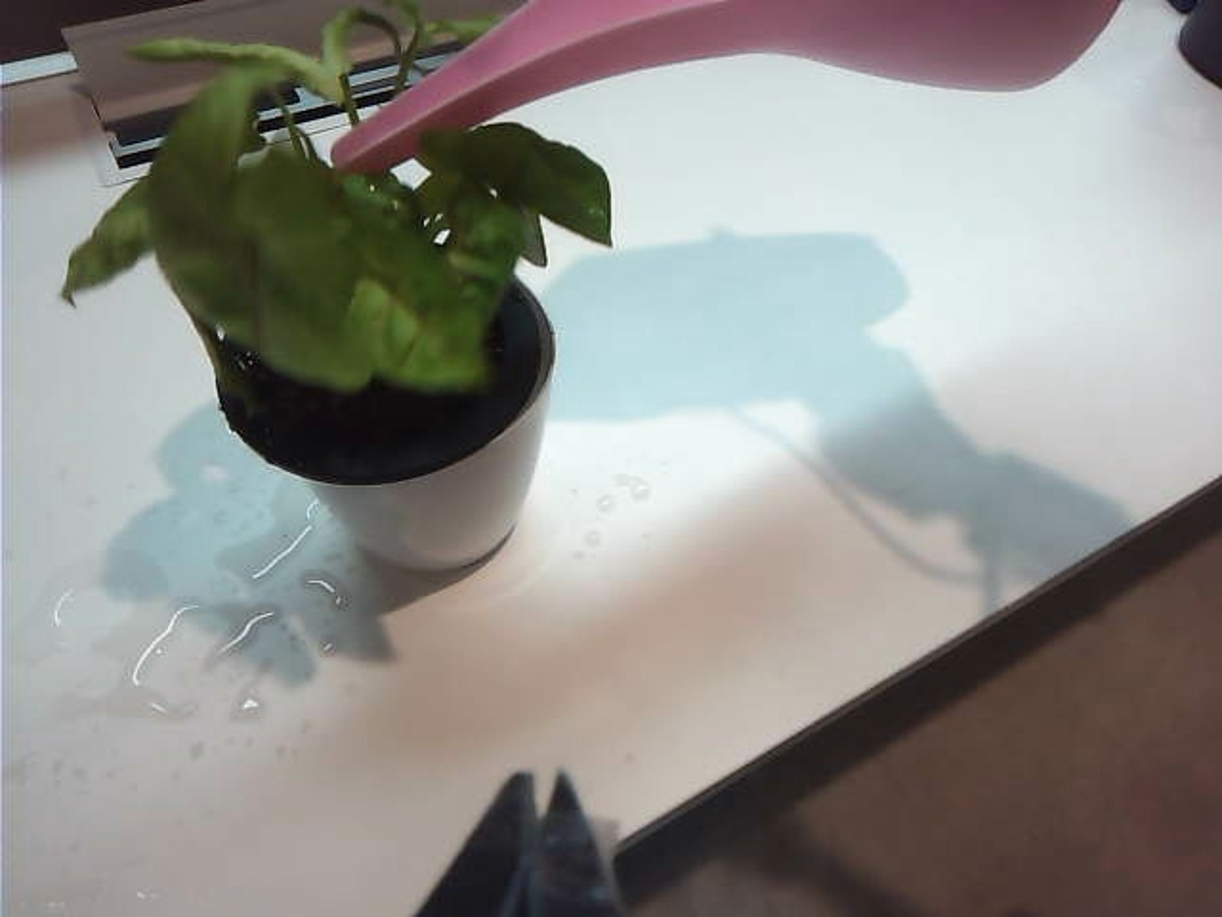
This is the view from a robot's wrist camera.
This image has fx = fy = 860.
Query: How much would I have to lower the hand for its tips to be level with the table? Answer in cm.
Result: 31.1 cm
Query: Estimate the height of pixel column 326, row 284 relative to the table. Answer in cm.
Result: 24.2 cm
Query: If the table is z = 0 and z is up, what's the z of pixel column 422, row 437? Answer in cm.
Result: 13.0 cm
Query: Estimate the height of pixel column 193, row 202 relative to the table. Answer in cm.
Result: 26.0 cm
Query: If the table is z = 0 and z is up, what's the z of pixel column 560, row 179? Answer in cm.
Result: 22.1 cm
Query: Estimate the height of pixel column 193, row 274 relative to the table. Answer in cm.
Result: 24.2 cm
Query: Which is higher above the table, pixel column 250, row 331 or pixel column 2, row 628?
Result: pixel column 250, row 331
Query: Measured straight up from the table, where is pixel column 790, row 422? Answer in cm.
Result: 0.0 cm
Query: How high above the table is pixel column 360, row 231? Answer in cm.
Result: 23.4 cm
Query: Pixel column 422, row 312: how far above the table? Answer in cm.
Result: 21.8 cm
